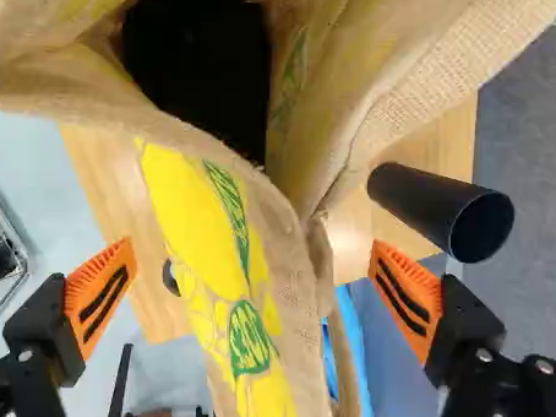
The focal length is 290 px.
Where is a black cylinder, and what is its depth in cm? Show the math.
Location: (475, 215)
Edges: (428, 239), (447, 178)
Apparent size = sqrt((447 - 428)^2 + (239 - 178)^2) = 64 px
Real size: about 7.6 cm
Distance = focal length * real size / apparent size = 290 * 7.6 / 64 = 34.4 cm
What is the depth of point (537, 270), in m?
0.481
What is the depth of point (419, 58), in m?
0.107
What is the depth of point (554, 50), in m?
0.382
